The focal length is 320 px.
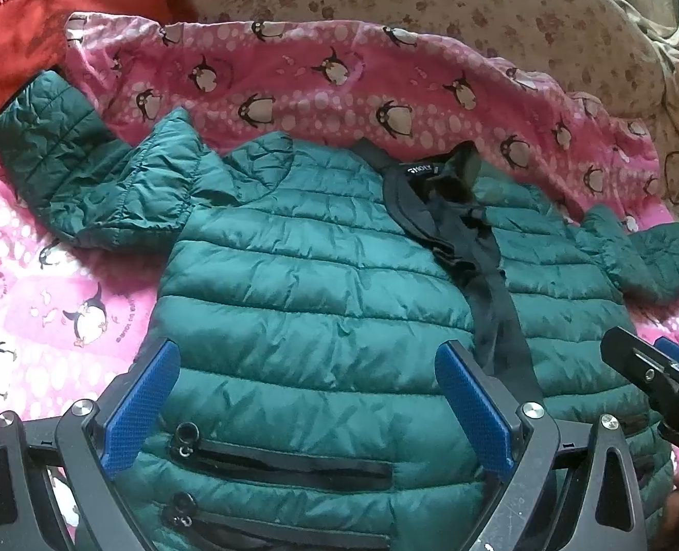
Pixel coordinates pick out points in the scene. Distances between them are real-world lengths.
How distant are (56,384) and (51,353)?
0.029 m

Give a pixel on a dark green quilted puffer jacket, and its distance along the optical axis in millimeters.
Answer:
(311,293), 203 millimeters

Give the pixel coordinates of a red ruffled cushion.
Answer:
[18,45]

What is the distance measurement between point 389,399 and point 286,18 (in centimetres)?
50.1

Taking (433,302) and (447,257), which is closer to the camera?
(433,302)

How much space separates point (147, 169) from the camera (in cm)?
22.1

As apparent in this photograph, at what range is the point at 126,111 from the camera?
0.319 meters

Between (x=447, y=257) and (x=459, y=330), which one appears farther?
(x=447, y=257)

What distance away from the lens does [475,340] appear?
7.74 inches

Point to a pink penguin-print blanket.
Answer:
(3, 293)

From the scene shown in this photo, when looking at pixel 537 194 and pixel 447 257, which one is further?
pixel 537 194

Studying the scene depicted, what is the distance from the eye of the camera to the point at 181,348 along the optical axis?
162 mm

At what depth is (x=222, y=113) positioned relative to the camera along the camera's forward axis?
1.232ft

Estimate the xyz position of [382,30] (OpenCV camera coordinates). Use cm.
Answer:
(6.9, -33.0, 33.5)

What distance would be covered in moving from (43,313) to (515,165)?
1.993 feet

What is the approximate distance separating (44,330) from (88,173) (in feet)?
0.678

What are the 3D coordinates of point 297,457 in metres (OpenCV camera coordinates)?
(-0.019, 0.092, 0.140)

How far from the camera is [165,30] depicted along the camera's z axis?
318 millimetres

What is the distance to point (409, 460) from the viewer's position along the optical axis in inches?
5.52

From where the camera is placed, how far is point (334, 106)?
1.253 ft
